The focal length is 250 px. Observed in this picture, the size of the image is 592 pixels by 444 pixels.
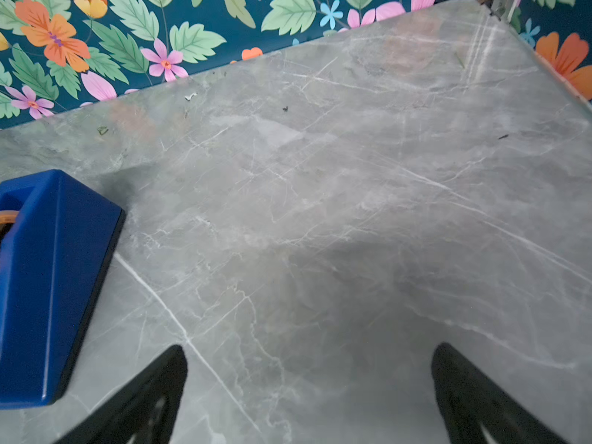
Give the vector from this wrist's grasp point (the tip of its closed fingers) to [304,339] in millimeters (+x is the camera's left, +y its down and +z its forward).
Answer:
(-5, 23, 69)

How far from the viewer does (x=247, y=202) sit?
22.7 centimetres

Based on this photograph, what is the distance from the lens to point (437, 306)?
15.8 cm

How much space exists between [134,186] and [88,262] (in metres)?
0.092

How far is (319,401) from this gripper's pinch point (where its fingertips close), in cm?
7.4

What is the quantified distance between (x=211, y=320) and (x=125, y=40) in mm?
379

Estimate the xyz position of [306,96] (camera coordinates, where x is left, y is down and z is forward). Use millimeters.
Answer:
(-12, -134, 283)

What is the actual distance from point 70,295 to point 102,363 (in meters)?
0.055

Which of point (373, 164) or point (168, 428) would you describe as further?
point (373, 164)

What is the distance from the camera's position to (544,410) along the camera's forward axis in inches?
5.06

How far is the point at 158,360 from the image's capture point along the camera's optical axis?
0.083m

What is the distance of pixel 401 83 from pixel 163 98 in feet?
1.046

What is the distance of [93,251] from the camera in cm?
21.5

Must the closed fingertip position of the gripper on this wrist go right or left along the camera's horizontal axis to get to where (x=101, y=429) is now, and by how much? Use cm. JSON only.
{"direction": "left", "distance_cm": 4.7}

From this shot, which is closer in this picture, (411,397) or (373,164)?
(411,397)

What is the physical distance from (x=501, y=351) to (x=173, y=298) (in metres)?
0.220

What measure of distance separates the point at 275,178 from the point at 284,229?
0.053m

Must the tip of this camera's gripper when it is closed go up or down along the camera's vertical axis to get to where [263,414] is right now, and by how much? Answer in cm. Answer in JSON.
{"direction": "down", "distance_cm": 5.9}

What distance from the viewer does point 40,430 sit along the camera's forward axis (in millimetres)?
171

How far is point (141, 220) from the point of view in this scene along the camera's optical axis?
0.245 meters

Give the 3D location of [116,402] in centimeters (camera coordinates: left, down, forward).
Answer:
(4.9, 4.5, 6.7)

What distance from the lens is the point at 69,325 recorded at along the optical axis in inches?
7.39

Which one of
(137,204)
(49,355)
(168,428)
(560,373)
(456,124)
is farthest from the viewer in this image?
(137,204)

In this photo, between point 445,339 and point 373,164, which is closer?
point 445,339

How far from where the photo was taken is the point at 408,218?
0.616ft

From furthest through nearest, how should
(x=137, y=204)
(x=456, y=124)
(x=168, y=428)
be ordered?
(x=137, y=204) > (x=456, y=124) > (x=168, y=428)

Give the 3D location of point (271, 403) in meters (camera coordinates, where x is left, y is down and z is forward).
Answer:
(0.015, 0.103, 0.153)
